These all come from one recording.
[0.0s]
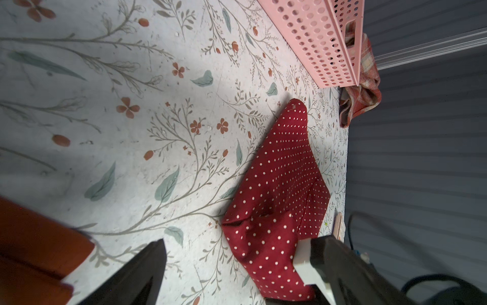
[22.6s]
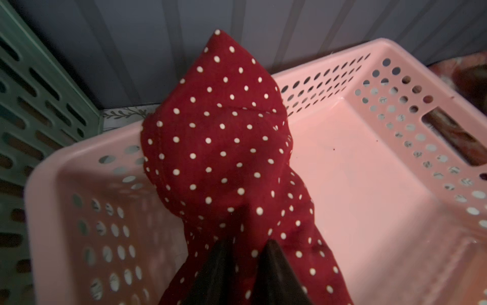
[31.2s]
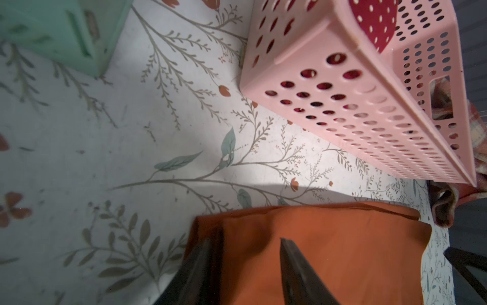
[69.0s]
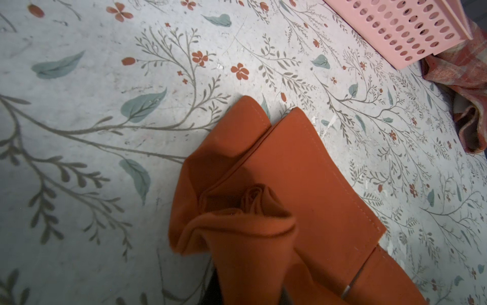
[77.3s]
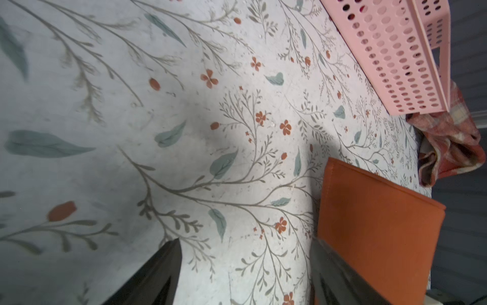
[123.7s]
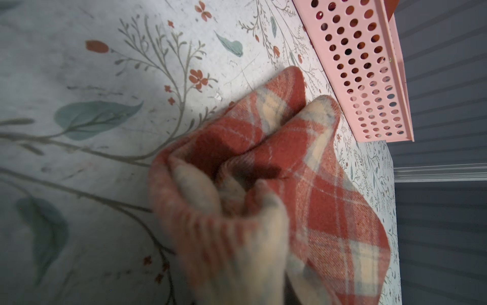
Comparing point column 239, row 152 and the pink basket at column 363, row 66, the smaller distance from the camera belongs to point column 239, row 152.
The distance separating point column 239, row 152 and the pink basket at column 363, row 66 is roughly 9.4 inches.
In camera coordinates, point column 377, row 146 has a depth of 18.6 inches.
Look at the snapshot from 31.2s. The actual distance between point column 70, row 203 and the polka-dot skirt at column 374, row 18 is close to 7.4 inches.
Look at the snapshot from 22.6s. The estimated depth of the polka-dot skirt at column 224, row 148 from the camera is 3.6 inches.
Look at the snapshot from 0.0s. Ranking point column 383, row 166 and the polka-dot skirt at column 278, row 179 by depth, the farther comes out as point column 383, row 166.
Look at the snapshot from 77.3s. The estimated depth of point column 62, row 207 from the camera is 3.5 inches.
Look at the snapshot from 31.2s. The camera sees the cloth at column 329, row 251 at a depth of 6.6 inches.
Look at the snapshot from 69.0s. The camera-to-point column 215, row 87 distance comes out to 5.4 inches.
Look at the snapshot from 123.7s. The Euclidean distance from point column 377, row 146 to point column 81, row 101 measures 23.5 inches.
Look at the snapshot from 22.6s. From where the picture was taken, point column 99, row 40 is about 5.5 inches away.
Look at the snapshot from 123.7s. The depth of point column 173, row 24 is 4.0 inches.
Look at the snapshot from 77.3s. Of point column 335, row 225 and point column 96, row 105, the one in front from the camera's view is point column 96, row 105.
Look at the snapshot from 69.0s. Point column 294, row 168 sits 5.5 inches from the camera.
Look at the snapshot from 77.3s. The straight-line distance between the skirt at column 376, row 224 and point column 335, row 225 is 1.3 inches.
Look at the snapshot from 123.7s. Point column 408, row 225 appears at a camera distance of 21.8 inches.
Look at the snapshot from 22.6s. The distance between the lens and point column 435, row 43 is 9.9 inches.
